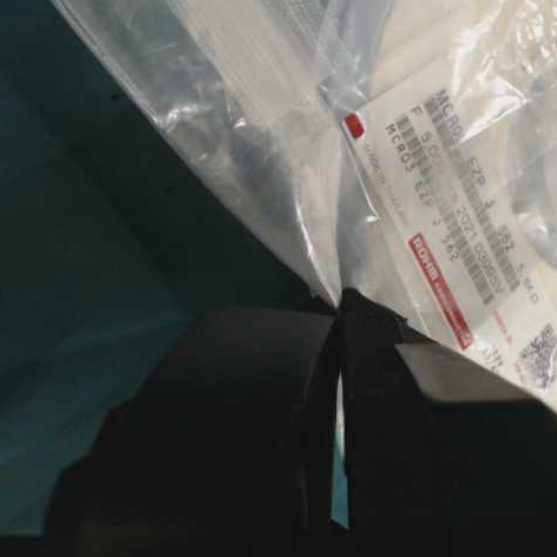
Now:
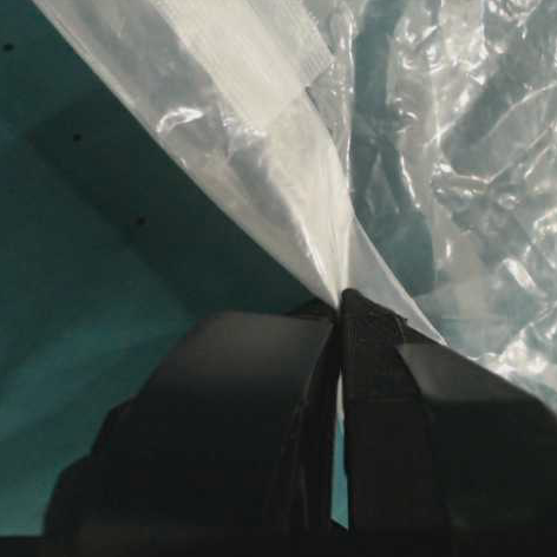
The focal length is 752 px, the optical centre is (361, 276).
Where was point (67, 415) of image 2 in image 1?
[88, 389]
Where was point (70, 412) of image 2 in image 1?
[91, 385]
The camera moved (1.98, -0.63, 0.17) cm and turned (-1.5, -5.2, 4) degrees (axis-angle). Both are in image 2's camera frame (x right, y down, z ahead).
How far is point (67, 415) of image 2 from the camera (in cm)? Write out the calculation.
Same point in image 1: (88, 389)
Lens distortion: small
Corrected for the turn = (88, 389) rotated by (1.5, 5.2, -4) degrees = (171, 382)
Disparity in x = 171 - 67 = 104 px
Pixels from centre = 171 - 361 = -190 px
Depth = (focal length · move right - pixels from centre · move ahead) / disparity = (752 · 1.98 - (-190) · 0.17) / 104 = (1488.96 - (-32.3)) / 104 = 1521.26 / 104 = 14.6 cm
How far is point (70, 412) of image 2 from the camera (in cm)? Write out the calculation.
Same point in image 1: (91, 385)
Lens distortion: small
Corrected for the turn = (91, 385) rotated by (1.5, 5.2, -4) degrees = (174, 378)
Disparity in x = 174 - 70 = 104 px
Pixels from centre = 174 - 361 = -187 px
Depth = (focal length · move right - pixels from centre · move ahead) / disparity = (752 · 1.98 - (-187) · 0.17) / 104 = (1488.96 - (-31.79)) / 104 = 1520.75 / 104 = 14.6 cm
